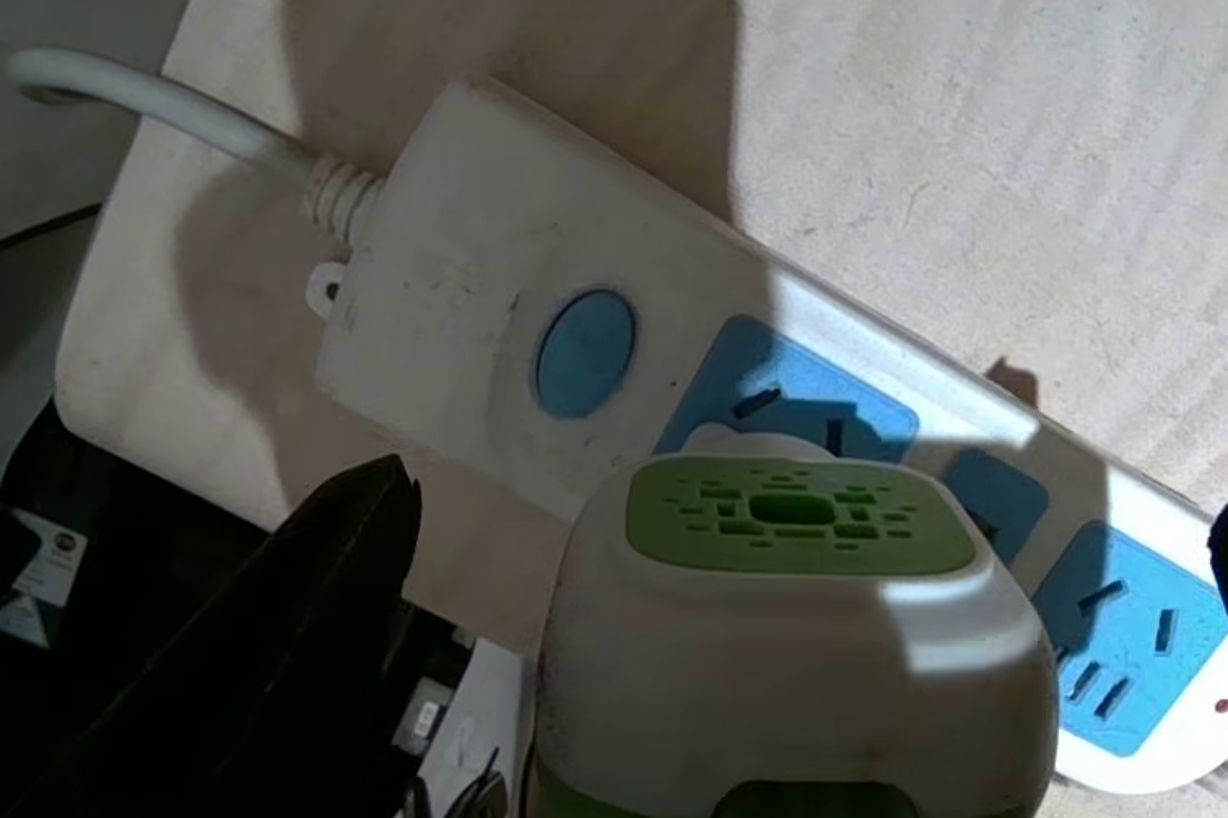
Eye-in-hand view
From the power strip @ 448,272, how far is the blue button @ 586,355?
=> 2.4 cm.
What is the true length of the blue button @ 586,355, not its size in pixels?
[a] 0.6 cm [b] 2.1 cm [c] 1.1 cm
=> b
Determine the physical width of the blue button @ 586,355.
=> 1.3 cm.
